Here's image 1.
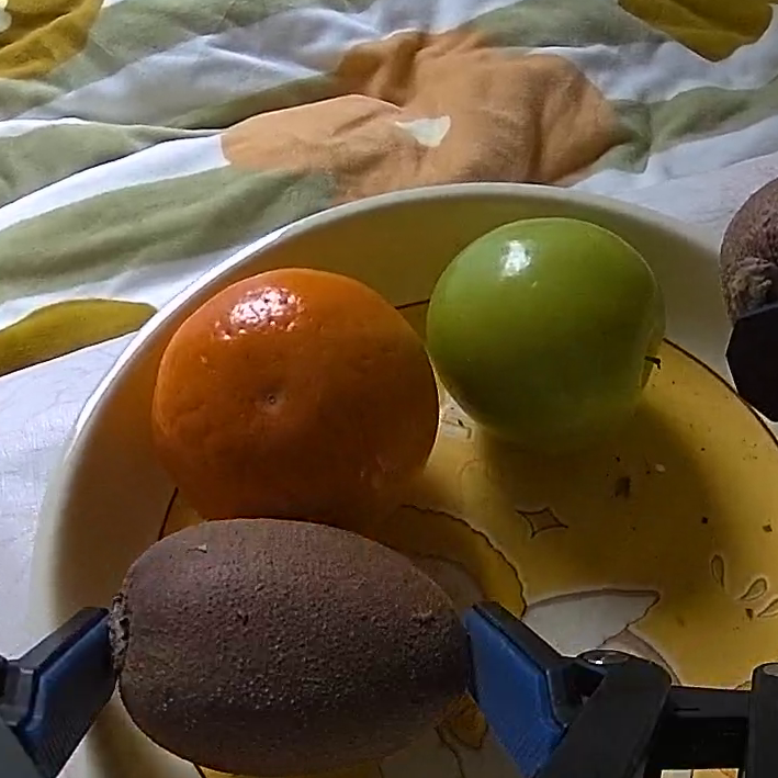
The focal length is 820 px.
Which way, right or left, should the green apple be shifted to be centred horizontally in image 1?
left
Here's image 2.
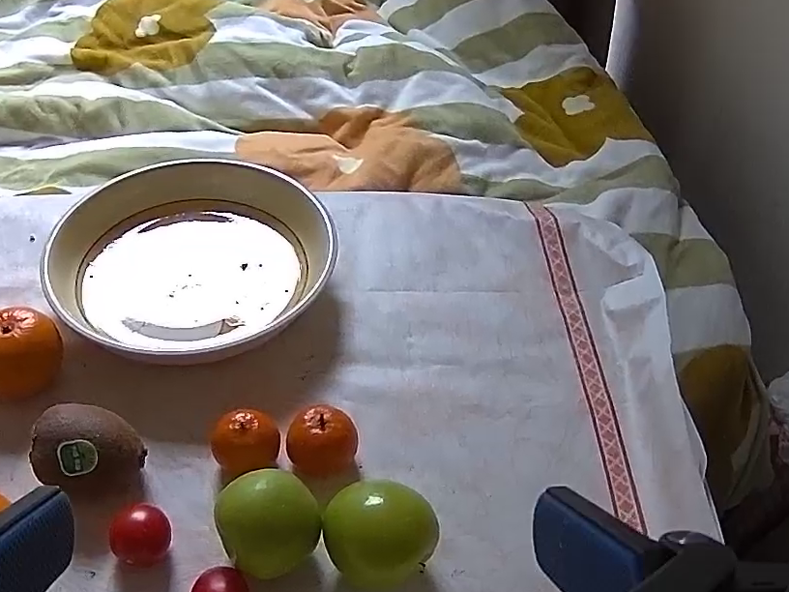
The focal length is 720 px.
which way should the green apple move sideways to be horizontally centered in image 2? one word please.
right
